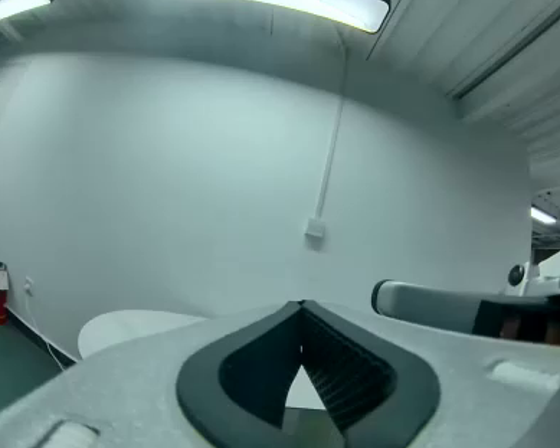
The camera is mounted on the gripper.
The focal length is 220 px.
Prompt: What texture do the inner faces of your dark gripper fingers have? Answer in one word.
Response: Ridged

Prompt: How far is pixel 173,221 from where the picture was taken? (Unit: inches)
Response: 44.9

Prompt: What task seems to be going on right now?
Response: No clear task is under way, as your gripper is facing a mostly blank wall and doesn't appear to be holding anything.

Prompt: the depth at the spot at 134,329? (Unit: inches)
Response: 29.8

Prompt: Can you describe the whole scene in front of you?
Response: You are facing a large, plain white wall with a thin vertical conduit running down to a small white box. Your dark gripper fingers are at the bottom of the view, with a rounded white surface to the left and a grey and black piece of equipment to the right. Bright lights hang below a ribbed ceiling, and something red is at the far left edge near the dark floor.

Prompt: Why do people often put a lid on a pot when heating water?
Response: A lid traps heat and steam, so the water comes to a boil faster.

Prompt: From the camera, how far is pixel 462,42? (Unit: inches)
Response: 30.6

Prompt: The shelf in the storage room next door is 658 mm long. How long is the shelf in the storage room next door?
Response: The shelf in the storage room next door is 658 mm long.

